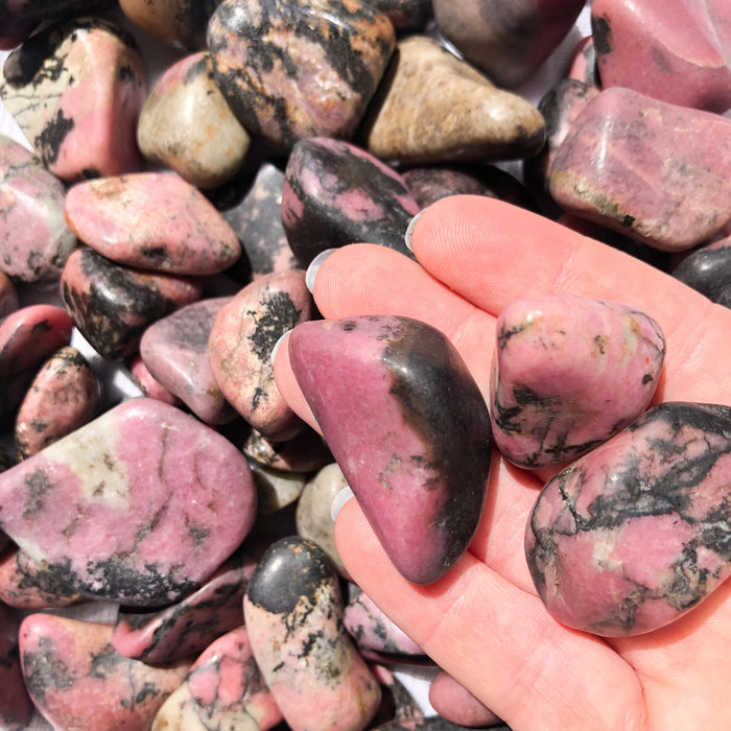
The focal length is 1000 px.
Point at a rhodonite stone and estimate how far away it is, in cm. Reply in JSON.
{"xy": [401, 432], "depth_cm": 12.0}
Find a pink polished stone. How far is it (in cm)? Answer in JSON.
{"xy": [151, 225], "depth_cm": 14.7}
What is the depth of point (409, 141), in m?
0.152
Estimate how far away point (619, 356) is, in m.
0.119
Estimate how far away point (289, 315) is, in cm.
14.4
